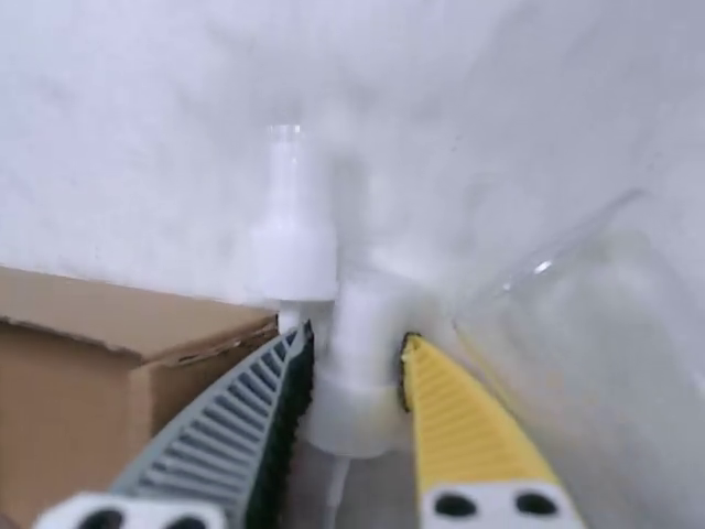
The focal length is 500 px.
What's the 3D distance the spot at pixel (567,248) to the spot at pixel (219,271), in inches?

Approx. 3.8 in

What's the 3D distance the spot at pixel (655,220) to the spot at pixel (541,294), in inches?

Approx. 1.1 in

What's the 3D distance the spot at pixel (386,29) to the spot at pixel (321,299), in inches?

Approx. 2.8 in

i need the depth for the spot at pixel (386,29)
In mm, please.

Approx. 129 mm

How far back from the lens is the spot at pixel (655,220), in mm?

Approx. 109 mm

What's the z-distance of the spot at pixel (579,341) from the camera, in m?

Approx. 0.115 m

